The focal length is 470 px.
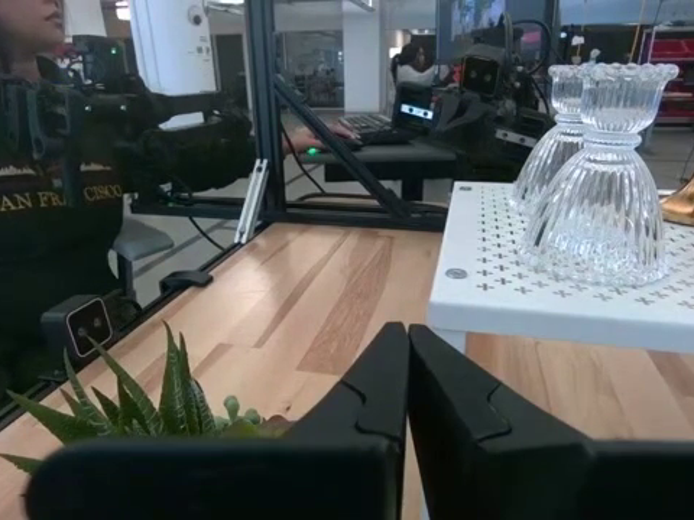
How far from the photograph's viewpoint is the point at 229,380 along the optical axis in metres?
0.393

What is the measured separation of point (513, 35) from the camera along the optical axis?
0.581 meters

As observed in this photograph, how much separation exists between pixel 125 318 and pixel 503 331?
43.4 cm

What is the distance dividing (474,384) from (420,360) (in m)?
0.013

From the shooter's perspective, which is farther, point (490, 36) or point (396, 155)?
point (396, 155)

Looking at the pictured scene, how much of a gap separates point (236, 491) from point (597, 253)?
0.222m

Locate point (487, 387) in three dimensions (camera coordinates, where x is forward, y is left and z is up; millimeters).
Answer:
(69, -21, -19)

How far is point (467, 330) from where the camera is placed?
0.197 meters

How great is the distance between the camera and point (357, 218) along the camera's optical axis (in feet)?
2.679

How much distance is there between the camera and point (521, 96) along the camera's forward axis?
0.530 m

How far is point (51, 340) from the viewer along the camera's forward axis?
416 mm

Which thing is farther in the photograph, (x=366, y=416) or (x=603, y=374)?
(x=603, y=374)

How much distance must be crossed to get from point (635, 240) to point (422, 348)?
0.176 metres

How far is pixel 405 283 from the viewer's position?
584mm

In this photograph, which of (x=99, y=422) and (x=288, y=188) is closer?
(x=99, y=422)

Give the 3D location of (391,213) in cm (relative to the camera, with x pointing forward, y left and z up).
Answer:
(79.5, -7.6, 8.0)

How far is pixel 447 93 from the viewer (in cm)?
53.2
